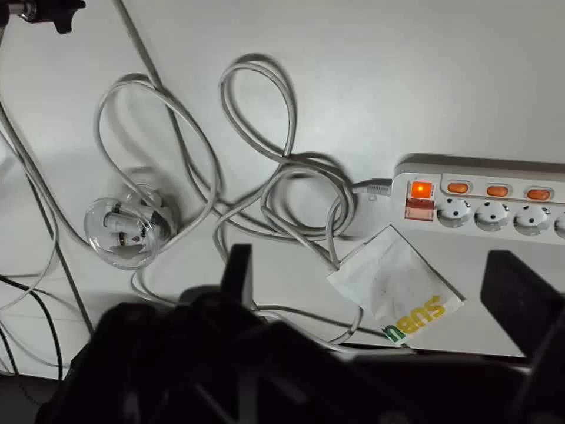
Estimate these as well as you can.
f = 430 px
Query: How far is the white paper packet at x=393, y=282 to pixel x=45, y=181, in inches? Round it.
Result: 23 in
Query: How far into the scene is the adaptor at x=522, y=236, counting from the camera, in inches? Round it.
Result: 20 in
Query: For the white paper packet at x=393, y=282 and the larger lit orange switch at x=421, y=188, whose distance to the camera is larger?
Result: the white paper packet
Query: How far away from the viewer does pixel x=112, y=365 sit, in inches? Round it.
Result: 4 in
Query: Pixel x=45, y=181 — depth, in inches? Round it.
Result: 28 in
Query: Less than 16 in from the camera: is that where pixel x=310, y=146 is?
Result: no
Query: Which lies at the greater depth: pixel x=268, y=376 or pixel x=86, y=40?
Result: pixel x=86, y=40
